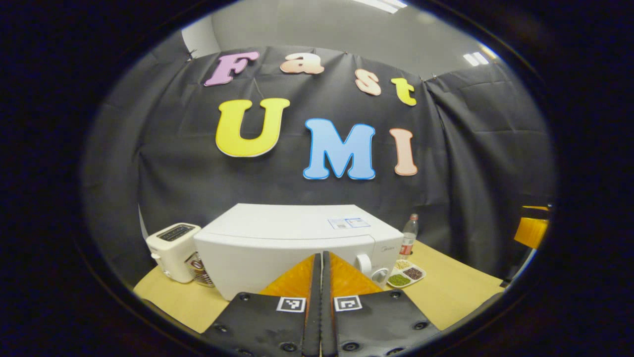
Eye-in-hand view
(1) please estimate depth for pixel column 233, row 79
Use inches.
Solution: 23.8 in.
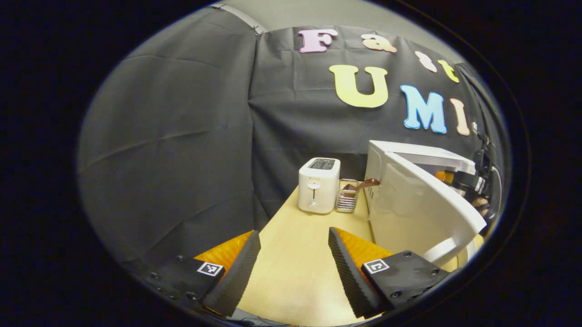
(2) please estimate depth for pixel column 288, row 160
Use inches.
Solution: 34.2 in.
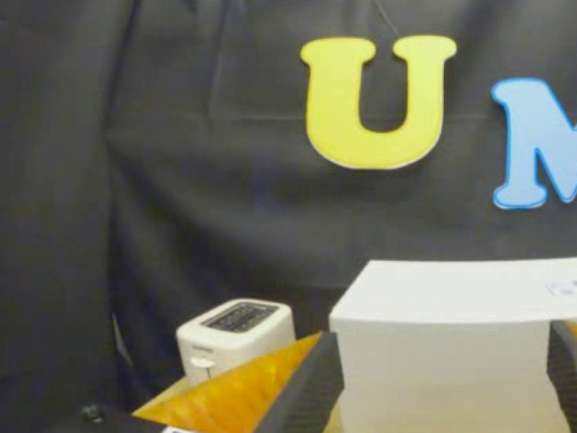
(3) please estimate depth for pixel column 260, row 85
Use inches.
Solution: 39.3 in.
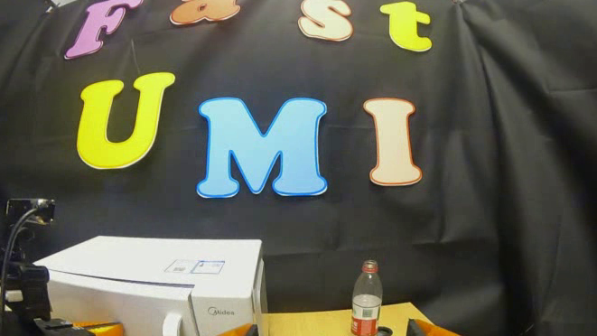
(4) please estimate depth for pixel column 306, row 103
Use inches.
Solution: 30.5 in.
